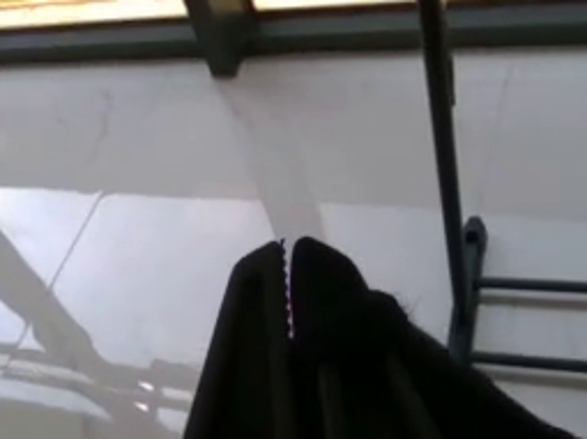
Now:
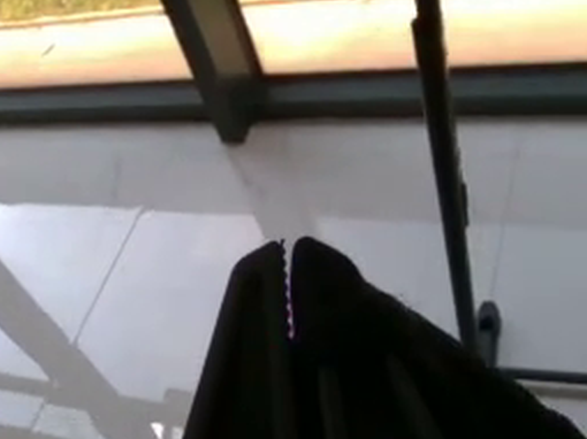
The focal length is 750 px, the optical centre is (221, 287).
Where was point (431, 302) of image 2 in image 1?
[420, 218]
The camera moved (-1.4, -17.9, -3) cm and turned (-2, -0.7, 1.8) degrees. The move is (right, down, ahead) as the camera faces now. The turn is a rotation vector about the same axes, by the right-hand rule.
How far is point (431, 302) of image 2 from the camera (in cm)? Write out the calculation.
Match in image 1: (420, 218)
Lens distortion: small
Without the rotation = (420, 218) rotated by (2, 0.7, -1.8) degrees = (428, 185)
Parallax in y = 185 - 302 = -117 px
Pixels from centre = 185 - 287 = -102 px
Depth = (focal length * move down - pixels from centre * move ahead) / parallax = (750 * (-17.9) - (-102) * (-3)) / (-117) = (-13425 - 306) / (-117) = -13731 / (-117) = 117.4 cm
